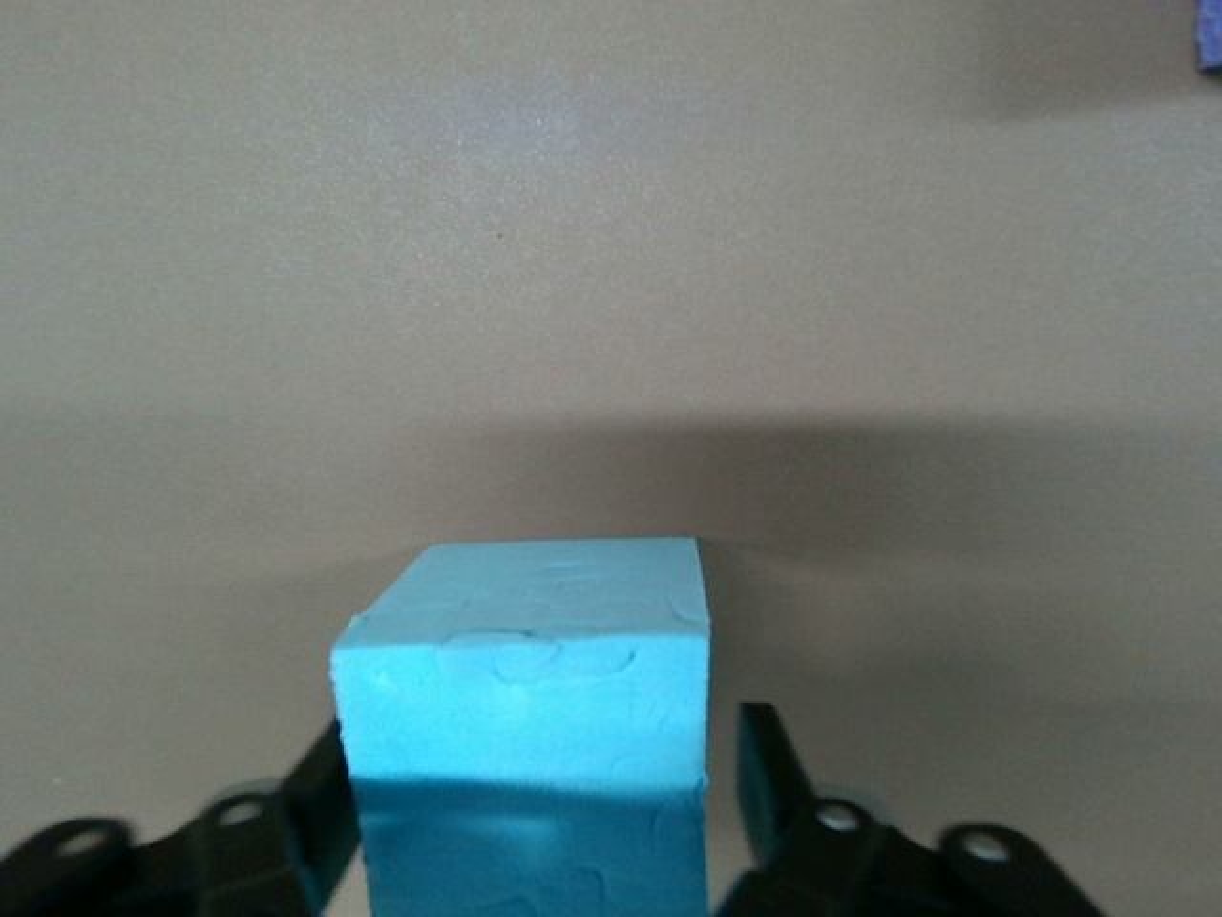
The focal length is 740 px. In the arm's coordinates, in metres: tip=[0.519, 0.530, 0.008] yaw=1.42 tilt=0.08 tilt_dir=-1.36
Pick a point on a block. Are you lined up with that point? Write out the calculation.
Block: at (524, 747)
Spot straight below the gripper: (567, 730)
Error right in the image ≈ -0.002 m
Error up in the image ≈ 0.018 m, after correcting for the viewing angle (in raw pixels, the point is below the landing spot)
Image right, in the arm's axes = (cos(yaw), sin(yaw)) = (cos(1.42), sin(1.42)) = (0.150, 0.989)
Image up, in the arm's axes = (-sin(yaw), cos(yaw)) = (-0.989, 0.150)
Move = error right * image right + error up * image up = -0.002 * (0.150, 0.989) + 0.018 * (-0.989, 0.150) = (-0.018, 0.001) m
New position = tip + move = (0.519, 0.530) + (-0.018, 0.001) = (0.501, 0.531) m
Distance to move = sqrt((-0.018)^2 + 0.001^2) = 0.018 m
Lined up (within 0.02 m)? 0.018 < 0.02, so yes
